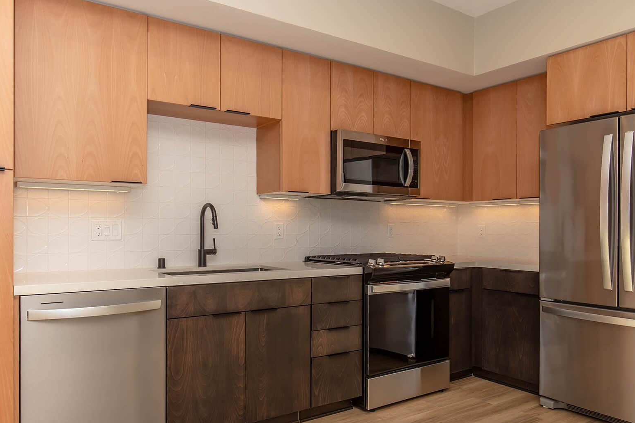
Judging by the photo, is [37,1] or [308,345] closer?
[37,1]

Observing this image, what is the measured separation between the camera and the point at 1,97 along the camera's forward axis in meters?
1.94

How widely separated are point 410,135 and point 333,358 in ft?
5.93

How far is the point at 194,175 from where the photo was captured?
3.06 metres

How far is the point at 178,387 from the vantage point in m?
2.39

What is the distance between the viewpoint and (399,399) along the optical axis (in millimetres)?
3264

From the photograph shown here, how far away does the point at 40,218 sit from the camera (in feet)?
8.28

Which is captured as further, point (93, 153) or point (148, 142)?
point (148, 142)

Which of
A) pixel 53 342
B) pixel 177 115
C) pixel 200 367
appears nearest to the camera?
pixel 53 342

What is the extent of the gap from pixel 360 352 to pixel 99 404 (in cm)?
159

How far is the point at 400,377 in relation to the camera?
3272mm

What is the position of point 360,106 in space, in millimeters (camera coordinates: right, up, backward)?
(295, 738, -3513)

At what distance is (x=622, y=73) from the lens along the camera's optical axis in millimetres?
3046

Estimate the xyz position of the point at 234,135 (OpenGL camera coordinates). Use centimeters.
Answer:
(-55, 50, -325)

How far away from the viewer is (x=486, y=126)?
4.20 metres

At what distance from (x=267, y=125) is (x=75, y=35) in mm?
1253

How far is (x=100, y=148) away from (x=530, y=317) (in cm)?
300

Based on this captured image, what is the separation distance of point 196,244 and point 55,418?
1.28m

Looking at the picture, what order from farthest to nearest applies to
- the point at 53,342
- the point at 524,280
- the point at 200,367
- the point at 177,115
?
the point at 524,280
the point at 177,115
the point at 200,367
the point at 53,342

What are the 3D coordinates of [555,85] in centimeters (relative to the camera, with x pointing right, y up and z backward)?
(155, 82, -337)

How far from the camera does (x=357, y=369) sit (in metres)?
3.11

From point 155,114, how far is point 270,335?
146 cm
